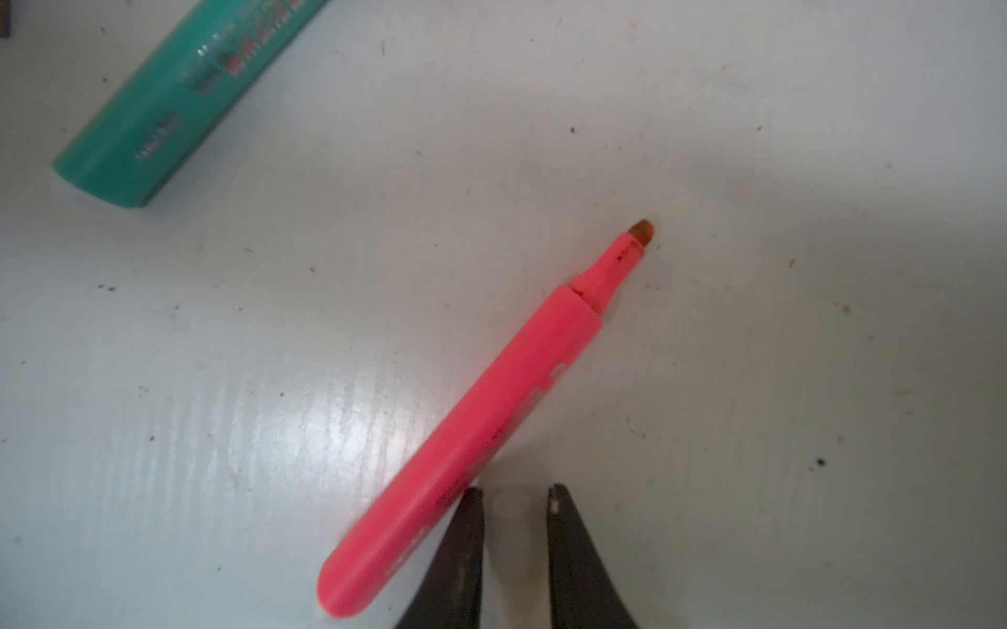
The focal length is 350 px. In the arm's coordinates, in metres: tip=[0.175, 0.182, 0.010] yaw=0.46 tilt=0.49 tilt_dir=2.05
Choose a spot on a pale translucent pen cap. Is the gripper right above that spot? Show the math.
Pale translucent pen cap: pixel (512, 539)
Spot straight below the gripper: (512, 501)
Gap right in the image ≈ 0.000 m
Gap up in the image ≈ -0.010 m
Image right, in the arm's axes = (cos(yaw), sin(yaw)) = (cos(0.46), sin(0.46)) = (0.896, 0.444)
Image up, in the arm's axes = (-sin(yaw), cos(yaw)) = (-0.444, 0.896)
Move = gap right × image right + gap up × image up = 0.000 × (0.896, 0.444) + (-0.010) × (-0.444, 0.896) = (0.004, -0.009) m
Target = tip + move = (0.175, 0.182) + (0.004, -0.009) = (0.179, 0.173) m
Distance to move = √(0.004² + (-0.009)²) = 0.010 m
Lined up (within 0.02 m)? 0.010 < 0.02, so yes
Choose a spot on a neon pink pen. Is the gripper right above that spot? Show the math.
Neon pink pen: pixel (491, 414)
Spot straight below the gripper: (512, 501)
Gap right in the image ≈ -0.005 m
Gap up in the image ≈ 0.025 m
Image right, in the arm's axes = (cos(yaw), sin(yaw)) = (cos(0.46), sin(0.46)) = (0.896, 0.444)
Image up, in the arm's axes = (-sin(yaw), cos(yaw)) = (-0.444, 0.896)
Move = gap right × image right + gap up × image up = -0.005 × (0.896, 0.444) + 0.025 × (-0.444, 0.896) = (-0.016, 0.020) m
Target = tip + move = (0.175, 0.182) + (-0.016, 0.020) = (0.159, 0.202) m
Distance to move = √((-0.016)² + 0.020²) = 0.026 m
Lined up (within 0.02 m)? 0.026 ≥ 0.02, so no
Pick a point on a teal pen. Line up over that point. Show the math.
Teal pen: pixel (180, 92)
Spot straight below the gripper: (512, 501)
Gap right in the image ≈ -0.080 m
Gap up in the image ≈ 0.099 m
Image right, in the arm's axes = (cos(yaw), sin(yaw)) = (cos(0.46), sin(0.46)) = (0.896, 0.444)
Image up, in the arm's axes = (-sin(yaw), cos(yaw)) = (-0.444, 0.896)
Move = gap right × image right + gap up × image up = -0.080 × (0.896, 0.444) + 0.099 × (-0.444, 0.896) = (-0.116, 0.053) m
Target = tip + move = (0.175, 0.182) + (-0.116, 0.053) = (0.059, 0.235) m
Distance to move = √((-0.116)² + 0.053²) = 0.128 m
Lined up already (within 0.02 m)? 0.128 ≥ 0.02, so no
